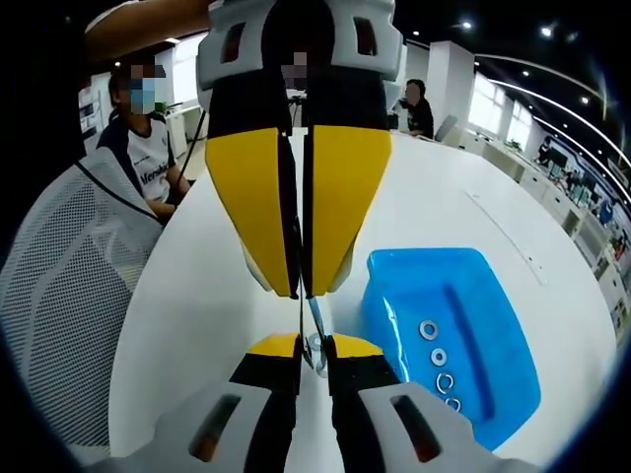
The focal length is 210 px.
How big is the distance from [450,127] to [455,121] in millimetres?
114

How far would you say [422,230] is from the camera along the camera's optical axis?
0.862 feet

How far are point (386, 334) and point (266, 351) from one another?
0.244 feet

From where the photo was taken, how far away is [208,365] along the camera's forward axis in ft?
0.403

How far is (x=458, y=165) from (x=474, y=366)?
655mm

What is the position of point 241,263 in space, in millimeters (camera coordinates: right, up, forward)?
(-78, -22, 203)

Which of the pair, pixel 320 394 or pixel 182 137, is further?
pixel 182 137

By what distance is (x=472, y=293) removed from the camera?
0.513 feet

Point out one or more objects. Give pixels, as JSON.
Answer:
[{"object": "tweezers", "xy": [317, 323]}]

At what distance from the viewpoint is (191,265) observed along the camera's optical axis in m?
0.195

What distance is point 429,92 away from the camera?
2.666m

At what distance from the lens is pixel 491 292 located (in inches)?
5.22

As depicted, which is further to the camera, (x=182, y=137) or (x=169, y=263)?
(x=182, y=137)

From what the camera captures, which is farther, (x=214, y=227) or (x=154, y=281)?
(x=214, y=227)

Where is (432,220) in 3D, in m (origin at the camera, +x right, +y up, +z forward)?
(0.175, 0.033, 0.283)

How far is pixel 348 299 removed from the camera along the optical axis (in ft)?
0.591

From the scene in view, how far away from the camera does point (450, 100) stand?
266.2 centimetres
